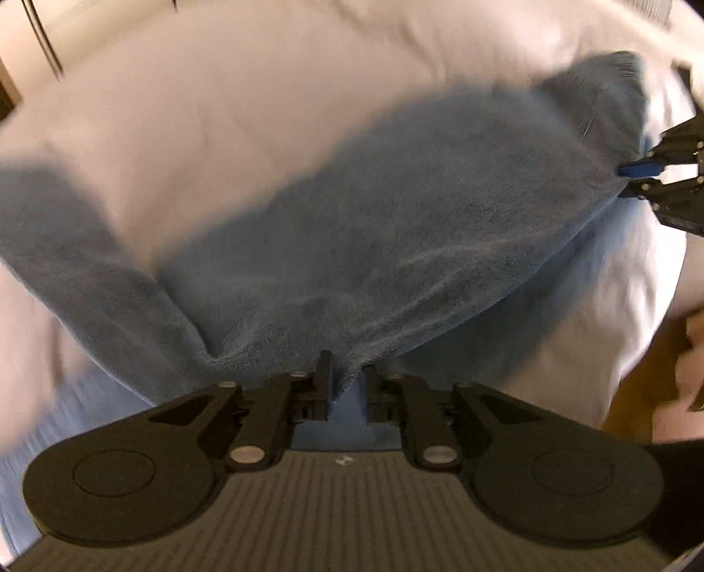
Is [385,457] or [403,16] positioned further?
[403,16]

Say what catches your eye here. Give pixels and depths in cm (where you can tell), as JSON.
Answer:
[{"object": "brown floor", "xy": [637, 396]}, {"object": "white bed", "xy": [220, 110], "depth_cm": 33.3}]

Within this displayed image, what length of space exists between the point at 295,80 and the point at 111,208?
0.871 ft

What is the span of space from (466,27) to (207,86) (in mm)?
421

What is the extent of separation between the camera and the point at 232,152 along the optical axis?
0.965 ft

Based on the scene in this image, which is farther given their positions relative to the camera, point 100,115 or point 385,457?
point 100,115

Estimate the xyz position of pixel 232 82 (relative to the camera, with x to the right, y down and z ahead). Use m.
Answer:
(-0.157, -0.266, 0.362)

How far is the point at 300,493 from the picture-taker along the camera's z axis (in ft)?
0.157

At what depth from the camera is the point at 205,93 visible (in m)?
0.355

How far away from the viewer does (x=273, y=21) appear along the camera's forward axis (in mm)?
453

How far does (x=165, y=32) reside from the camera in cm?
52.2

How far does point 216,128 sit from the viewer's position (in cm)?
31.5

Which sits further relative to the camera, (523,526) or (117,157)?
(117,157)

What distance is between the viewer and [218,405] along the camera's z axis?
2.95 inches

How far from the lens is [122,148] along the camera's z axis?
315mm

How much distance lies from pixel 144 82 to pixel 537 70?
2.092 ft

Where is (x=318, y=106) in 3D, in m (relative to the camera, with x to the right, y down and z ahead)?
(-0.034, -0.191, 0.323)

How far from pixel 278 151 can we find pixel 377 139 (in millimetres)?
95
